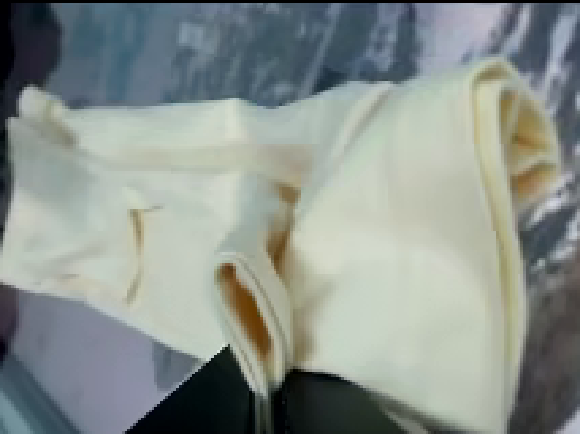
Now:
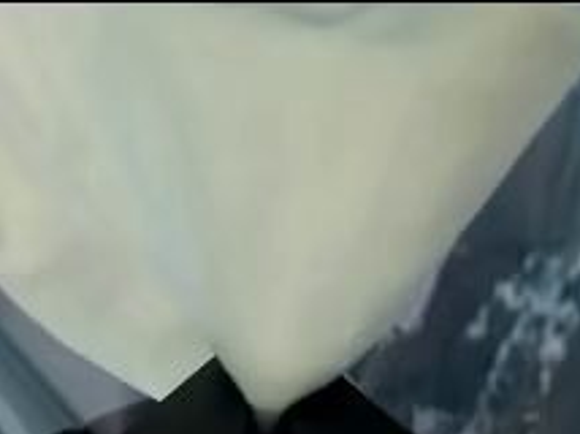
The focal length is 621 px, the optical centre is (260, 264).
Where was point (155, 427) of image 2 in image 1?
on the gripper
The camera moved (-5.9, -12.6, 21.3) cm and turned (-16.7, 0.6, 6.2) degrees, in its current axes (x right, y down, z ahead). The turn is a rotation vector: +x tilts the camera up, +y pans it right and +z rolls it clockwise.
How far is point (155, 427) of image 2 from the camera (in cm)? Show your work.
Same point in image 1: it moves with the camera, so can't triangulate
Depth ~ 13.7 cm
